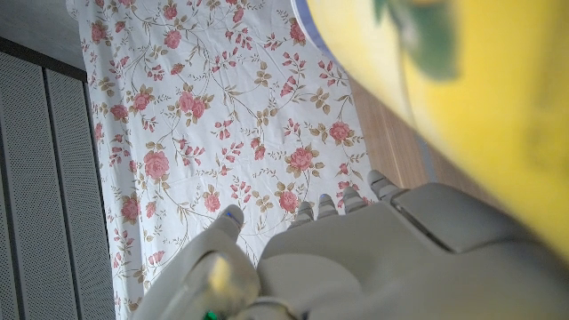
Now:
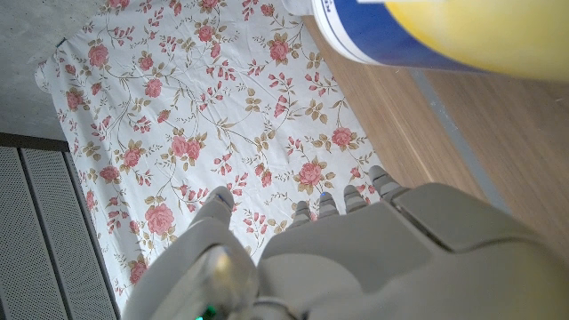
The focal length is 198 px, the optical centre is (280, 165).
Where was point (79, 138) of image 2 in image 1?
[97, 71]
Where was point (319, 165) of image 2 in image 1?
[311, 153]
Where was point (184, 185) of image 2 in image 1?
[183, 139]
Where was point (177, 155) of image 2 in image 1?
[182, 109]
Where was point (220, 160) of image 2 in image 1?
[221, 125]
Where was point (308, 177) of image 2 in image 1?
[299, 161]
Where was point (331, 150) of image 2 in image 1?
[326, 141]
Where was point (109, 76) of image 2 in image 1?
[134, 17]
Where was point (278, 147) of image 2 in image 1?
[277, 125]
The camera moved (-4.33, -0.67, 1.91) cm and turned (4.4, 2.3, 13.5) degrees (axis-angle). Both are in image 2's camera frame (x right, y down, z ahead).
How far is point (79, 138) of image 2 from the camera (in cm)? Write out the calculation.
Match in image 1: (97, 71)
Lens distortion: small, but non-square pixels can throw off triangulation
Depth ≈ 66.9 cm
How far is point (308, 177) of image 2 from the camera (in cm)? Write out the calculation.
Match in image 1: (299, 161)
Lens distortion: small
Without the rotation = (299, 161) rotated by (-4.4, -2.3, -13.5) degrees = (291, 173)
Disparity in x = 291 - 308 = -17 px
Pixels from centre = 291 - 280 = 11 px
Depth = (focal length * move right - pixels from centre * move ahead) / disparity = (198 * (-4.33) - 11 * 1.91) / (-17) = (-857.34 - 21.01) / (-17) = -878.35 / (-17) = 51.7 cm
